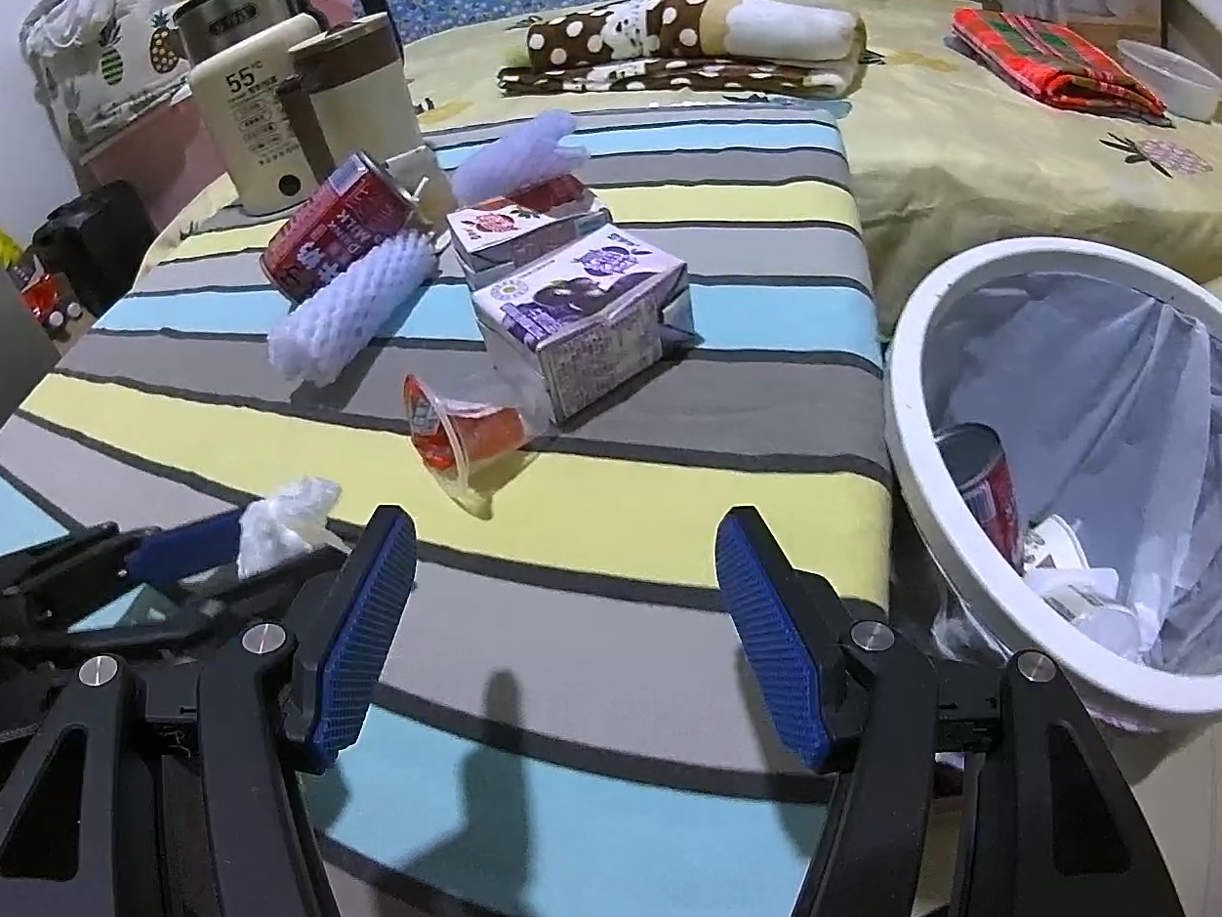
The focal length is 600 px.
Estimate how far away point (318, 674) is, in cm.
7.0
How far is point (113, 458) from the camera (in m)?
0.272
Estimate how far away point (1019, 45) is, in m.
0.594
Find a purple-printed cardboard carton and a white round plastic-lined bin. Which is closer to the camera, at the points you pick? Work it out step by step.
Purple-printed cardboard carton: pixel (593, 314), depth ≈ 21.0 cm
White round plastic-lined bin: pixel (1038, 336), depth ≈ 23.9 cm
Comparison: 21.0 < 23.9
Answer: purple-printed cardboard carton
